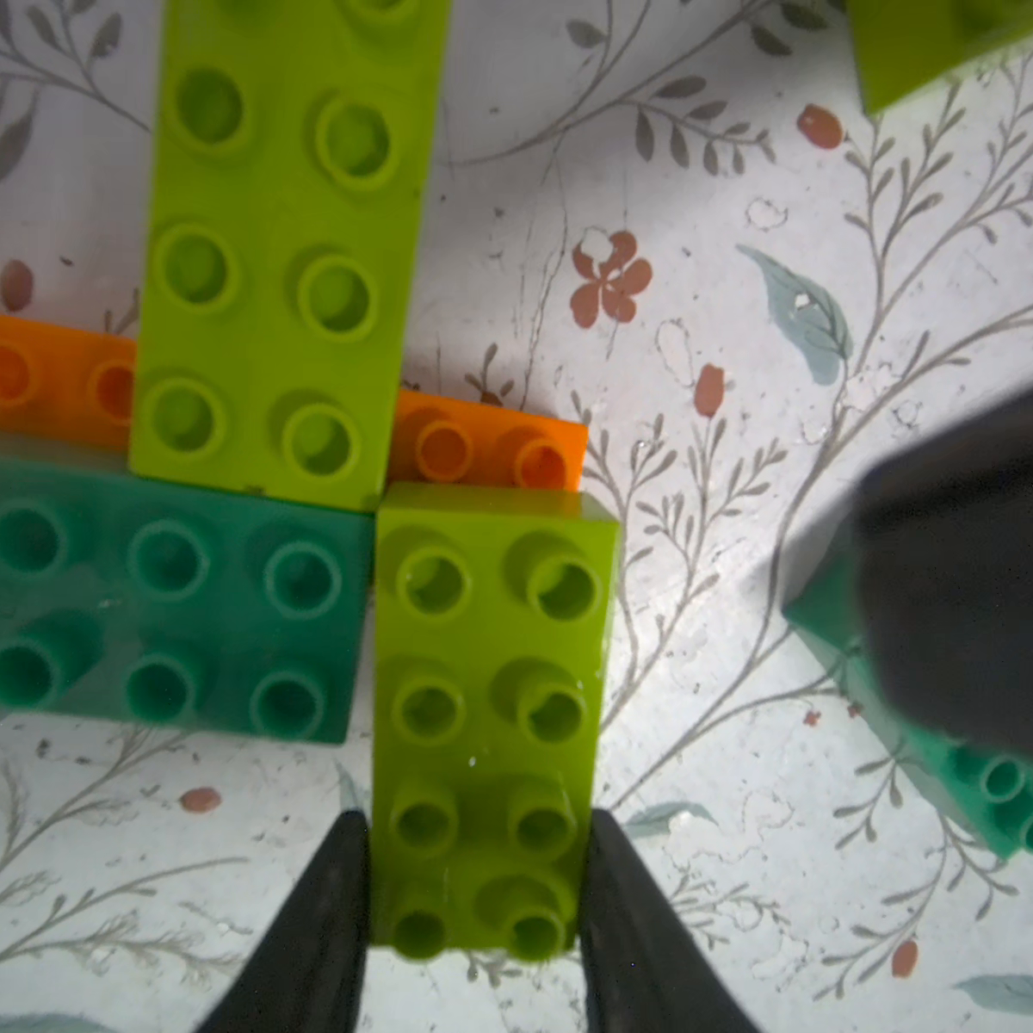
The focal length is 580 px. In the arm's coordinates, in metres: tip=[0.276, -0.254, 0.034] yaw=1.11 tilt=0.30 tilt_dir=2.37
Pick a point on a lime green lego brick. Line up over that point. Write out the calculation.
Lime green lego brick: at (296, 428)
Spot straight below the gripper: (484, 837)
Offset right in the image ~ -0.023 m
Offset up in the image ~ 0.064 m
Image right, in the arm's axes = (cos(yaw), sin(yaw)) = (cos(1.11), sin(1.11)) = (0.445, 0.896)
Image up, in the arm's axes = (-sin(yaw), cos(yaw)) = (-0.896, 0.445)
Move = offset right * image right + offset up * image up = -0.023 * (0.445, 0.896) + 0.064 * (-0.896, 0.445) = (-0.068, 0.008) m
Target = tip + move = (0.276, -0.254) + (-0.068, 0.008) = (0.208, -0.246) m
Length of the move = sqrt((-0.068)**2 + 0.008**2) = 0.068 m
Already lined up (within 0.02 m)? 0.068 >= 0.02, so no
